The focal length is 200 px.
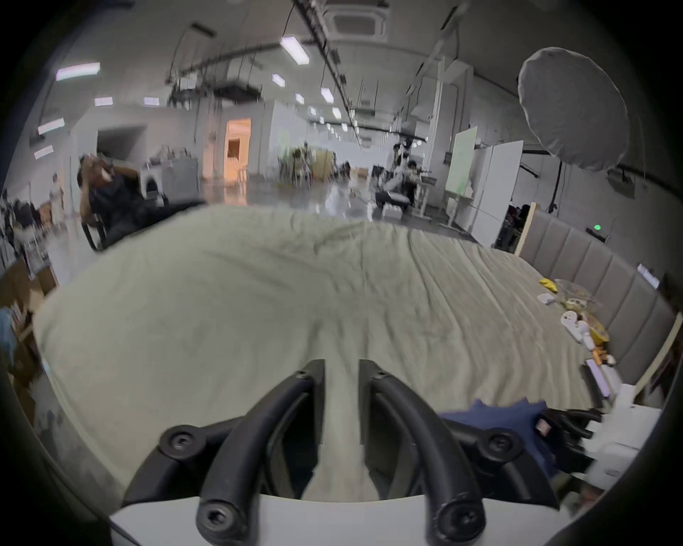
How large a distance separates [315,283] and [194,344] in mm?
265

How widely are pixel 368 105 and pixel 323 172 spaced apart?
304.4cm

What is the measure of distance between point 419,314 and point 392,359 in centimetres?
14.4

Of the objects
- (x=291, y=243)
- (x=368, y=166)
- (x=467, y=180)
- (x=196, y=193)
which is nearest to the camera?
(x=291, y=243)

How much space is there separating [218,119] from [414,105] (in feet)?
22.018

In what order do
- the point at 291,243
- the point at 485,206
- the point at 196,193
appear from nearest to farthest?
the point at 291,243, the point at 196,193, the point at 485,206

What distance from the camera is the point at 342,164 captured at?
20.343 ft

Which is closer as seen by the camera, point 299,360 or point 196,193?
point 299,360

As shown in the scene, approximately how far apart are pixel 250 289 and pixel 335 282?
7.19 inches

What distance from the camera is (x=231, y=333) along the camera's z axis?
0.899ft

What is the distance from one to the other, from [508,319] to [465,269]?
26.5 centimetres

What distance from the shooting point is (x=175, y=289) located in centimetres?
32.6

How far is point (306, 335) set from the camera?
30.3 centimetres

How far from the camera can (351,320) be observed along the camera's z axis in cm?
35.0

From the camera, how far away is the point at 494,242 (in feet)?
7.459

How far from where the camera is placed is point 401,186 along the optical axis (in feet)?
12.594

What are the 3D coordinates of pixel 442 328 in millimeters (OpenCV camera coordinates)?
(198, 109, 359)

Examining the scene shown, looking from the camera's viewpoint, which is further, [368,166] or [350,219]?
[368,166]

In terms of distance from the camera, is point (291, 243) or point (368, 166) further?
point (368, 166)

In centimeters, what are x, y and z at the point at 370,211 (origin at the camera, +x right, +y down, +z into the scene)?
(54.1, -118.0, 367.4)

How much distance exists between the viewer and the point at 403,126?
17.991 ft

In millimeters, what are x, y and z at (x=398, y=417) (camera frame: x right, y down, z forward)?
(21, 53, 61)

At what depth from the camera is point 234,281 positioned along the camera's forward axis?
0.388m
